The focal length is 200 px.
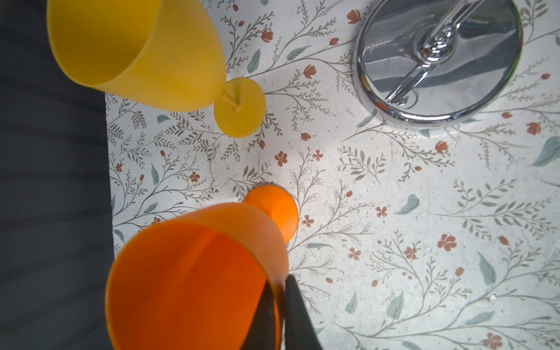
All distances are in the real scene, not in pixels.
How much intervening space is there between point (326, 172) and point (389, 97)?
3.85 inches

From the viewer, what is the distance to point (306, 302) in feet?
0.78

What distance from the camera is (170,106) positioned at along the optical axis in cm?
14.1

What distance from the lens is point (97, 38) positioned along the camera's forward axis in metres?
0.13

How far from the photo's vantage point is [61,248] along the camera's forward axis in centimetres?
28.6

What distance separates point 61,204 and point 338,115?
0.41m

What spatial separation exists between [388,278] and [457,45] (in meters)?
0.23

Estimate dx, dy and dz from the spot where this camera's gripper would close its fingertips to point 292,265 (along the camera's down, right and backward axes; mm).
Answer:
(53, 16, -148)

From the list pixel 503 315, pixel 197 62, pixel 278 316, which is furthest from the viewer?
pixel 503 315

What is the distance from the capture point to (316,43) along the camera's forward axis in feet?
0.79

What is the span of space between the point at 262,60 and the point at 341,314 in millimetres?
309

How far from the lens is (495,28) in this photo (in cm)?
18.1

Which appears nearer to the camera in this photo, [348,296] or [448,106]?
[448,106]

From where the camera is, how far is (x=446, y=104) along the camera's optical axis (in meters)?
0.19

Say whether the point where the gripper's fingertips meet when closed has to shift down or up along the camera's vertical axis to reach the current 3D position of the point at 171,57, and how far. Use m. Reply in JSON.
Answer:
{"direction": "up", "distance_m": 0.111}

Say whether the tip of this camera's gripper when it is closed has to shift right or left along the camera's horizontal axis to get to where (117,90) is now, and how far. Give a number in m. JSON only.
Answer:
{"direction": "left", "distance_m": 0.090}

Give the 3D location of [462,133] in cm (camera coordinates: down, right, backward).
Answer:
(-4.1, 19.0, -20.5)

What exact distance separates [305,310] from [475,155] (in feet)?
0.79

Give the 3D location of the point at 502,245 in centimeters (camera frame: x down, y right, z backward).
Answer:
(6.4, 22.0, -19.4)

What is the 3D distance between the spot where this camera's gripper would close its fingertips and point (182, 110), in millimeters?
141

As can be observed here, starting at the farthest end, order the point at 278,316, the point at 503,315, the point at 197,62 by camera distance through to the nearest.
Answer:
1. the point at 503,315
2. the point at 197,62
3. the point at 278,316

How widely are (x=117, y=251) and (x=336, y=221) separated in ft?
1.11

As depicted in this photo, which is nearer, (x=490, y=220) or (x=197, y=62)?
(x=197, y=62)

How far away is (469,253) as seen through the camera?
0.658 feet

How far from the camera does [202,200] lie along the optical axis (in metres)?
0.27

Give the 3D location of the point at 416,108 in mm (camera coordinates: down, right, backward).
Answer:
(-64, 140, -201)
